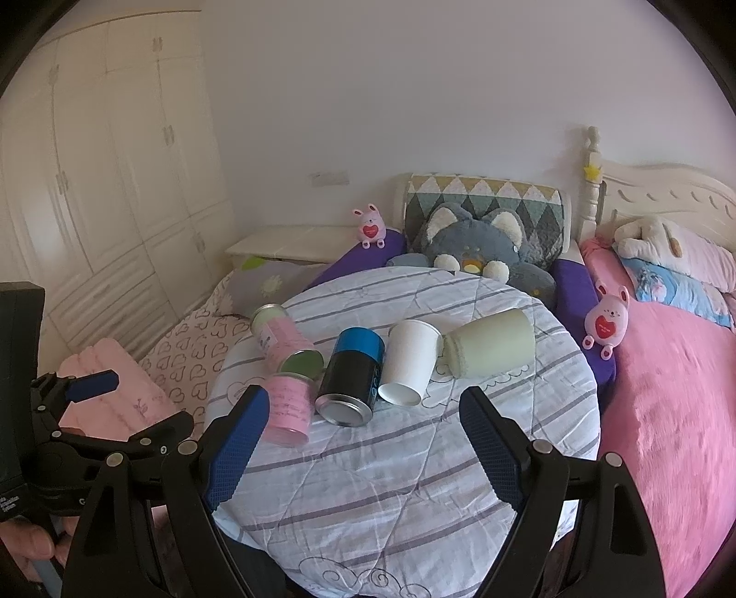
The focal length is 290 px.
Operator: Poking the grey cat plush located at (491, 248) so it drifts away from the black can located at (348, 391): left or right side, as the camera sees it?
Robot: left
Operator: Suppose the grey cat plush located at (491, 248) were placed in the black can located at (348, 391)'s spot. Would it appear smaller in the camera image than it does now?
Robot: no
Operator: If this image were mirrored top-to-bottom, would the grey cat plush located at (491, 248) then be to the left or right of the black can located at (348, 391)?
Robot: right
Operator: If the camera's far clipping plane were pulled steadily inward, which of the white cup located at (415, 341) or the grey cat plush located at (491, 248) would get clipped first?
Robot: the grey cat plush
